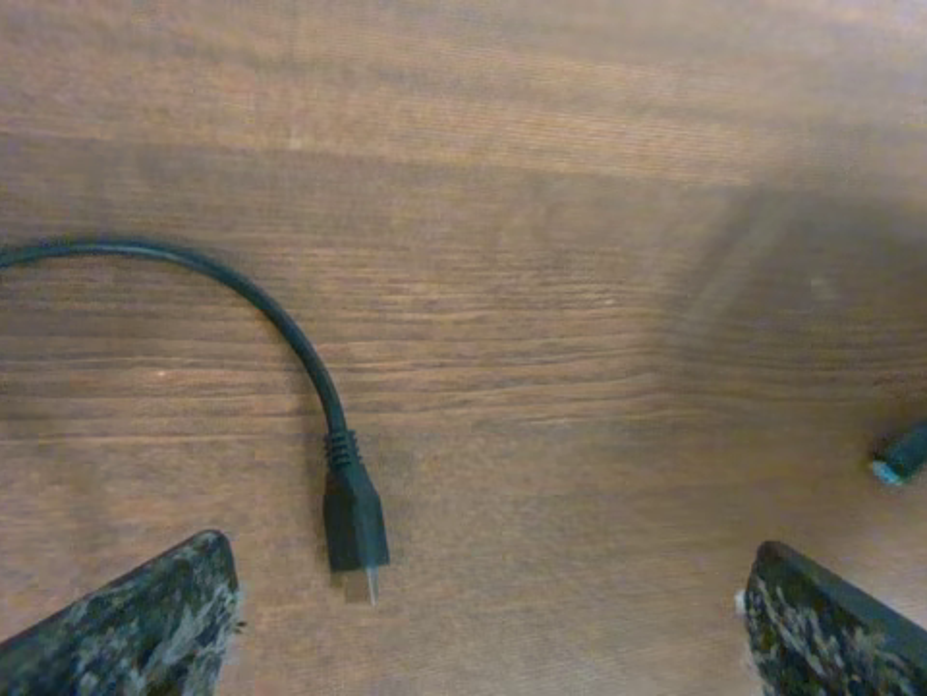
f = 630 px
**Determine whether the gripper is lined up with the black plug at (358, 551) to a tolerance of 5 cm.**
No

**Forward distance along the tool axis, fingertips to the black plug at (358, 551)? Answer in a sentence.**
Only counting the approach direction, the black plug at (358, 551) is forward of the fingertip plane by 0.077 m.

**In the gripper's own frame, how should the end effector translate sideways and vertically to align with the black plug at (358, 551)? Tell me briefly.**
You'd move 0.045 m left and 0.070 m down.

